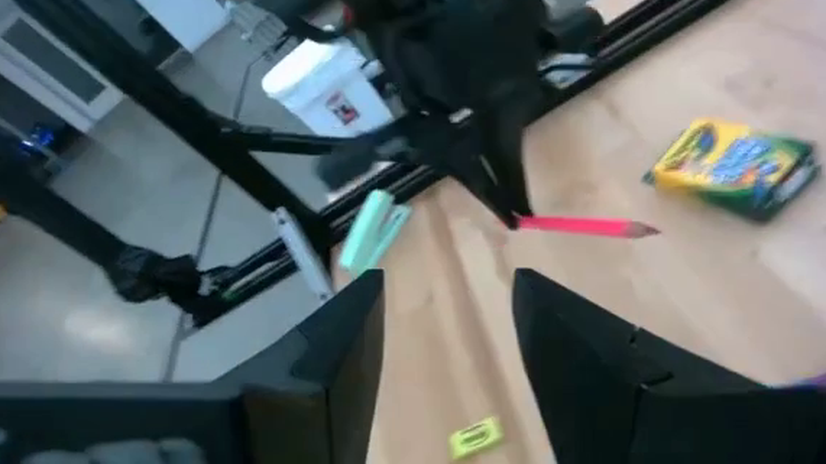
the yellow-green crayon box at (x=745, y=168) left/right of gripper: right
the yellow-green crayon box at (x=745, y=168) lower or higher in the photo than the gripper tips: higher
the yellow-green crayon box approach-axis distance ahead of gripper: 28.4 cm
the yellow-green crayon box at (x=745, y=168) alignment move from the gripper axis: right: 27.9 cm, then down: 5.1 cm
